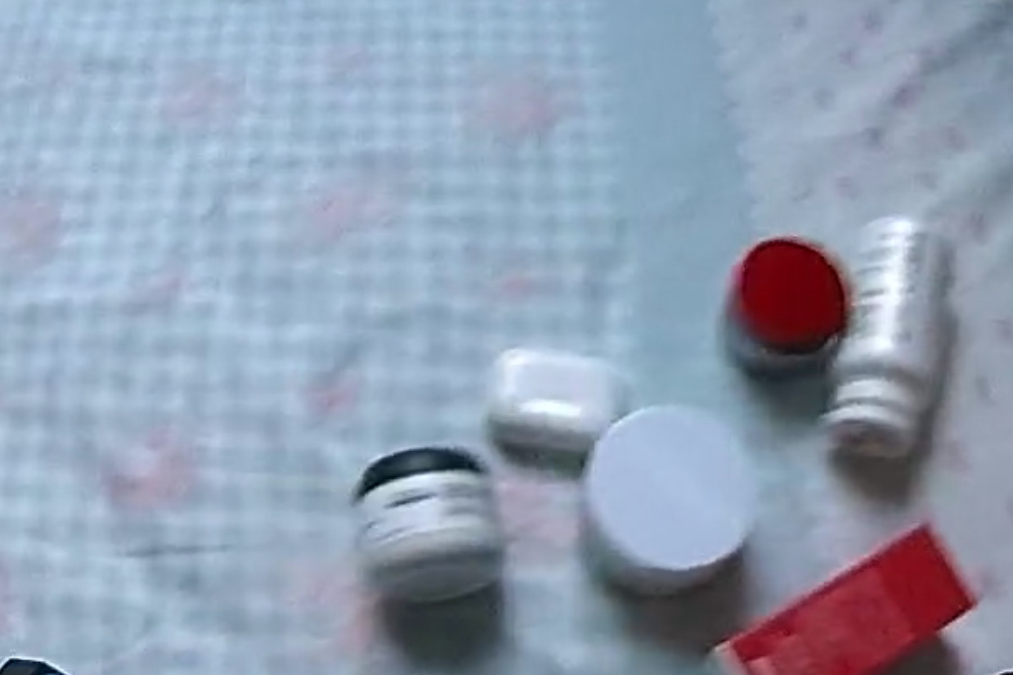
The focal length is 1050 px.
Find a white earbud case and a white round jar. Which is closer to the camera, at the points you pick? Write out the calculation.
White earbud case: pixel (557, 404), depth ≈ 44.2 cm
White round jar: pixel (667, 500), depth ≈ 39.9 cm
Comparison: 39.9 < 44.2
Closer: white round jar
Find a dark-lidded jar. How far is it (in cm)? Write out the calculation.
Position in the image: (427, 525)
Edge pixels: (418, 447), (438, 603)
Span in pixels = √((438 − 418)² + (603 − 447)²) = 157 px
Real span ≈ 6.0 cm
Distance = focal length × real span / span in pixels = 1050 × 6.0 / 157 = 40.1 cm
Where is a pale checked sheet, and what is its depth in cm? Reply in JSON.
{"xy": [191, 361], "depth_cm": 45.7}
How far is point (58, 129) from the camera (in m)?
0.516
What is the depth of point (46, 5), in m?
0.558
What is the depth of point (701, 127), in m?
0.532
